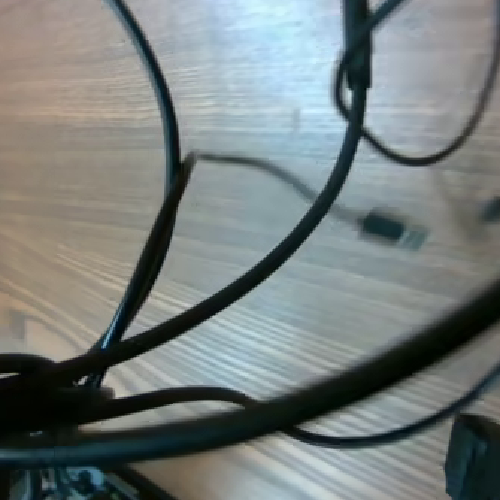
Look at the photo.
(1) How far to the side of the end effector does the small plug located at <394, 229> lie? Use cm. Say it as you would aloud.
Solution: eight centimetres right
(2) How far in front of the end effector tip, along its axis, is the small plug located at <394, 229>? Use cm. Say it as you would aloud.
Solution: seventeen centimetres
